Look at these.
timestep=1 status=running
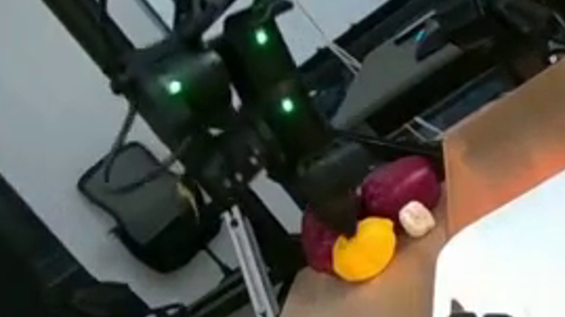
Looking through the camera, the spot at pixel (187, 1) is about 0.585 m away.
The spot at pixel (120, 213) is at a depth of 3.751 m.
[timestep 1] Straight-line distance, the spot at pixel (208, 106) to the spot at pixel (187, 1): 0.085 m.
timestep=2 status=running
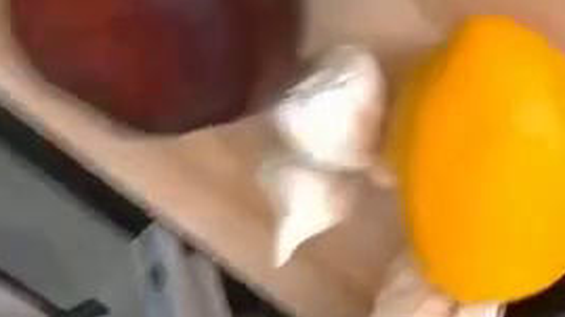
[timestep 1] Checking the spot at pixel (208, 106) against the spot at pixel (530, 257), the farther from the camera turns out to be the spot at pixel (208, 106).
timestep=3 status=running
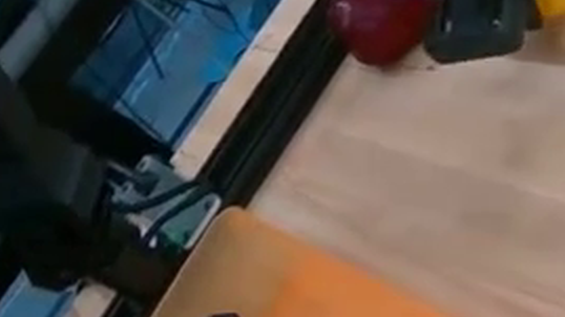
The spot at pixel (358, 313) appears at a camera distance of 0.434 m.
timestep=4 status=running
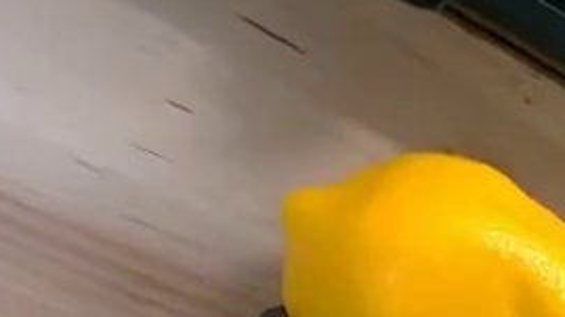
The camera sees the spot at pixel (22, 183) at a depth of 0.123 m.
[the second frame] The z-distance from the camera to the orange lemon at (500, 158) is 0.158 m.
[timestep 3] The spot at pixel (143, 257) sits 0.573 m from the camera.
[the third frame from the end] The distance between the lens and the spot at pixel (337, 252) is 0.250 m.
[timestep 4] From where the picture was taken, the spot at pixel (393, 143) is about 0.117 m away.
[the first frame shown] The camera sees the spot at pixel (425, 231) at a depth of 0.650 m.
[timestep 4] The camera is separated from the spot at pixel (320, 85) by 0.117 m.
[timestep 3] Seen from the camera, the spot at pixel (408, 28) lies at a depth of 0.539 m.
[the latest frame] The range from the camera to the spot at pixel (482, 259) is 0.086 m.
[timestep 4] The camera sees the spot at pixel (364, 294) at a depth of 0.090 m.
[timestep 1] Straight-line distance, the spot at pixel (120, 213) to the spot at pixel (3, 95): 0.757 m.
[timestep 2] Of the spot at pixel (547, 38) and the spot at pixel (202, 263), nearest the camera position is the spot at pixel (547, 38).
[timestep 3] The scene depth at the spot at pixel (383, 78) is 0.565 m.
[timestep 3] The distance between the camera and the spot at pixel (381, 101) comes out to 0.550 m.
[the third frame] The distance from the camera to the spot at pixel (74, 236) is 0.527 m.
